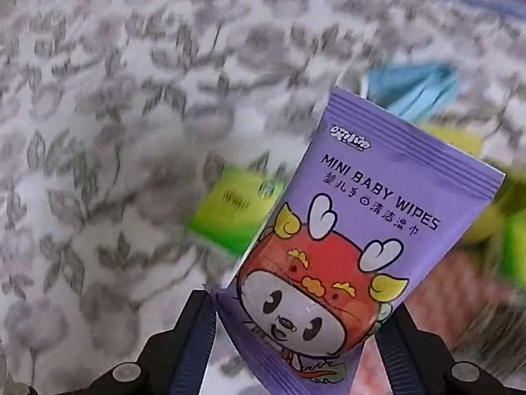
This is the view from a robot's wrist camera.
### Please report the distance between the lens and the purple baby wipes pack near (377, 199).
Roughly 10.4 centimeters from the viewpoint.

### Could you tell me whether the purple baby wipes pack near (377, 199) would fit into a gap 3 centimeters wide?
nope

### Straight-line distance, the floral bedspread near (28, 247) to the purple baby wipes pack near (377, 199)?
About 31.2 centimeters, straight-line.

